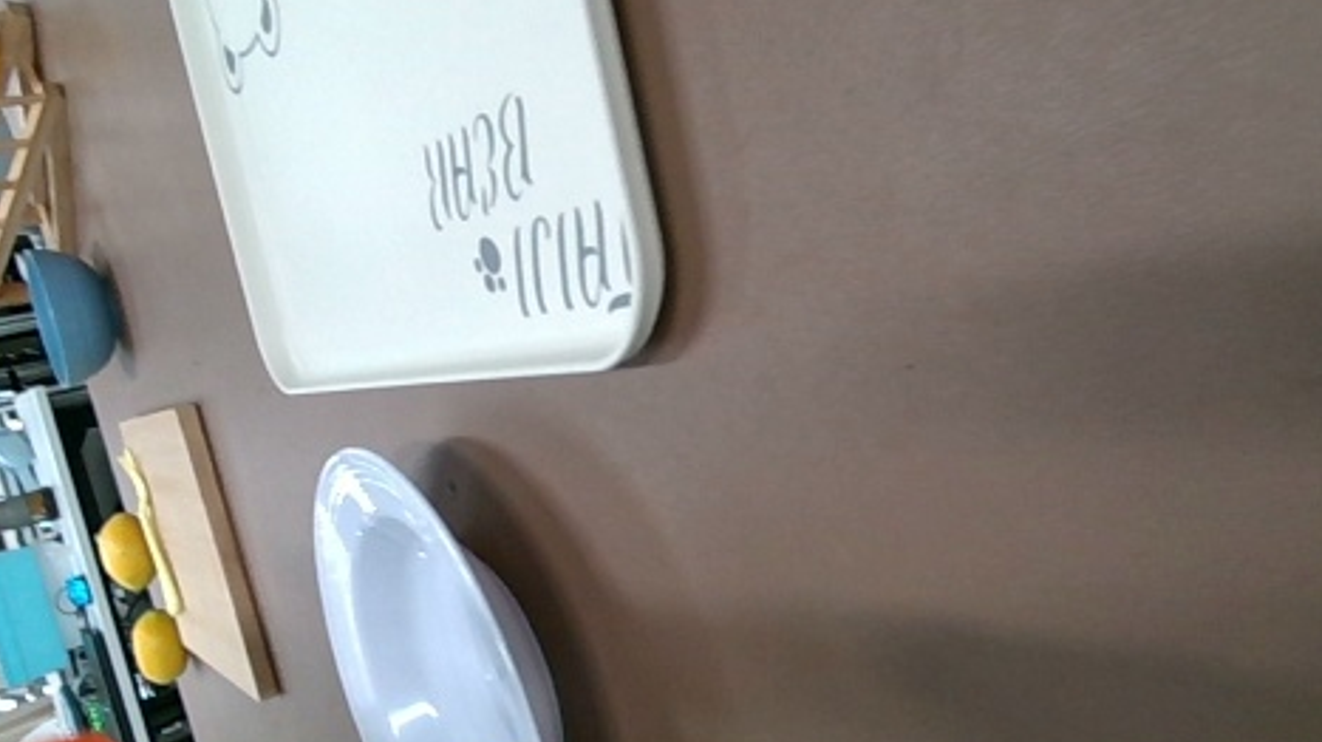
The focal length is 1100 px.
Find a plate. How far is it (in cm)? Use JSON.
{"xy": [440, 664], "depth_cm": 49.7}
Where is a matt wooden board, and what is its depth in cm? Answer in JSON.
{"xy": [219, 627], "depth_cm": 91.9}
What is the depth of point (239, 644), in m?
0.865
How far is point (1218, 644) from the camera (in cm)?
19.0
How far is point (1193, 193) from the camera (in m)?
0.174
